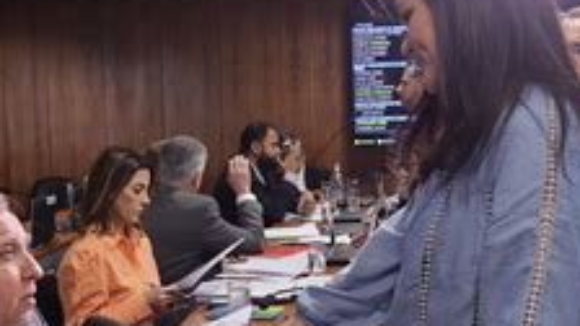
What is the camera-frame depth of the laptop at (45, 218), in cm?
587.7
